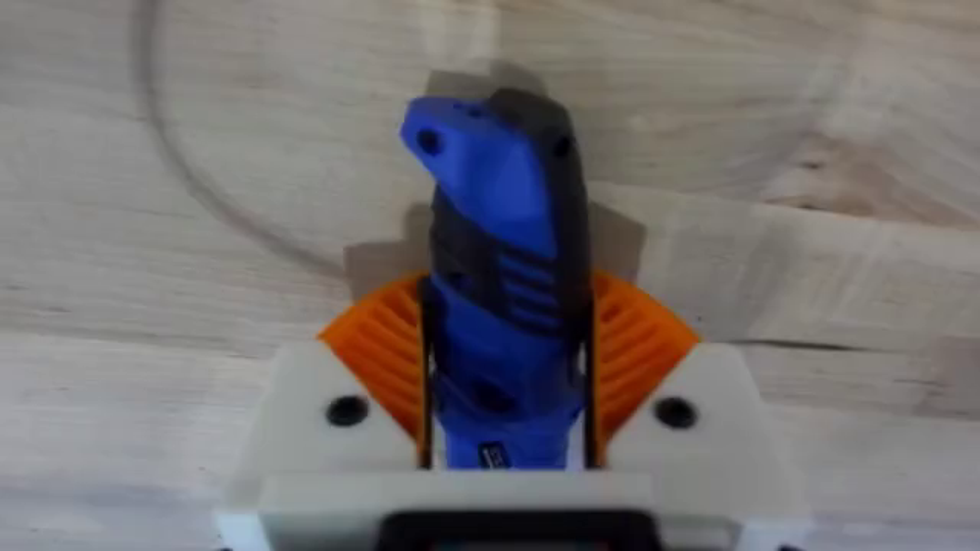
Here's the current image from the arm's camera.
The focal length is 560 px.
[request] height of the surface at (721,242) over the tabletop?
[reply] 0.0 cm
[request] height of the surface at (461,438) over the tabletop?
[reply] 4.7 cm
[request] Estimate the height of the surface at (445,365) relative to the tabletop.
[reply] 4.4 cm
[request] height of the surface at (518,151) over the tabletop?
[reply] 4.4 cm
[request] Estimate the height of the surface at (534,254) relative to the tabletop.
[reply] 4.8 cm
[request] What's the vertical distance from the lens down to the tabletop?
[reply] 16.4 cm
